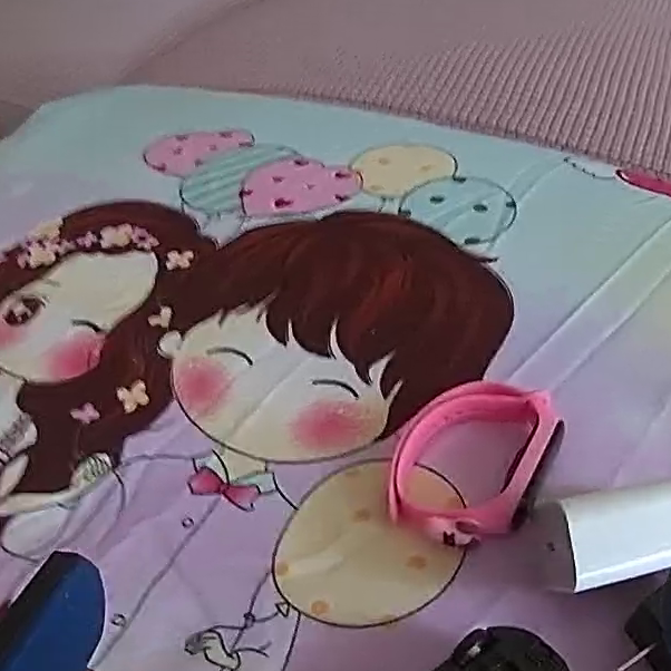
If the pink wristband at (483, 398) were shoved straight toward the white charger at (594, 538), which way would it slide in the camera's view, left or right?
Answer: right
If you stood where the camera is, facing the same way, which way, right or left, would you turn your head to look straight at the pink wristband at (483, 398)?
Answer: right
